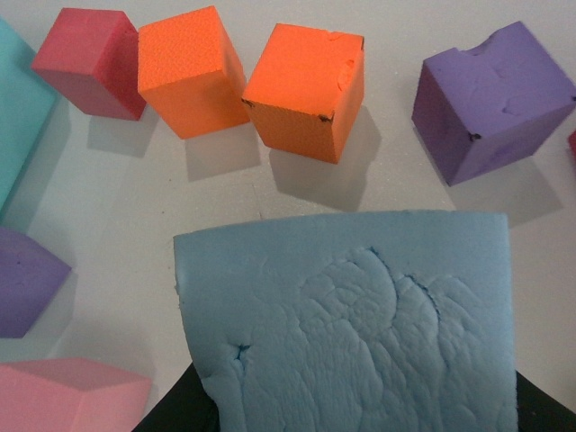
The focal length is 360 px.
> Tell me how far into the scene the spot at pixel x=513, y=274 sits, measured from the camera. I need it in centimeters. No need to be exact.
22
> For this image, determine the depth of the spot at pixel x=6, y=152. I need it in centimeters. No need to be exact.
30
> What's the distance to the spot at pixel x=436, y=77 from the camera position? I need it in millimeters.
200
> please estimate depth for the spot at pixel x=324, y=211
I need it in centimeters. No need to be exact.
25
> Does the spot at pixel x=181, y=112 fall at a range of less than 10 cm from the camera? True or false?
False.
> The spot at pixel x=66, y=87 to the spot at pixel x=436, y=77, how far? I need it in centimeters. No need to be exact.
28
